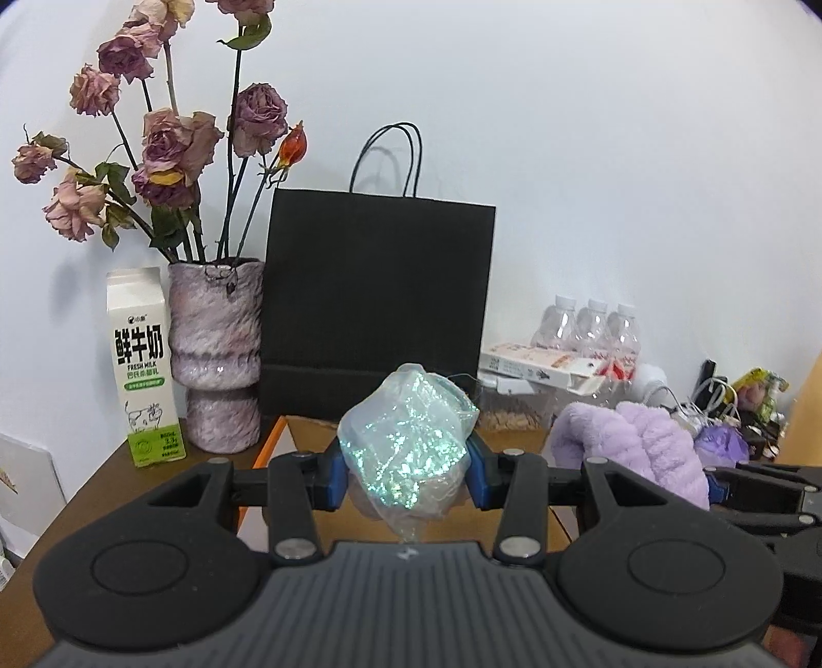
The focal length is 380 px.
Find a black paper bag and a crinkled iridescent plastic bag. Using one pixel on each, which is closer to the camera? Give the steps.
Black paper bag: pixel (372, 283), depth ≈ 41.4 cm
Crinkled iridescent plastic bag: pixel (400, 439), depth ≈ 12.2 cm
Comparison: 12.2 < 41.4
Closer: crinkled iridescent plastic bag
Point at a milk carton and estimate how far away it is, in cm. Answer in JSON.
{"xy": [135, 302], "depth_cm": 33.9}
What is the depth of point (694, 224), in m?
0.55
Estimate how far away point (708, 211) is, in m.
0.55
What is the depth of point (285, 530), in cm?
6.5
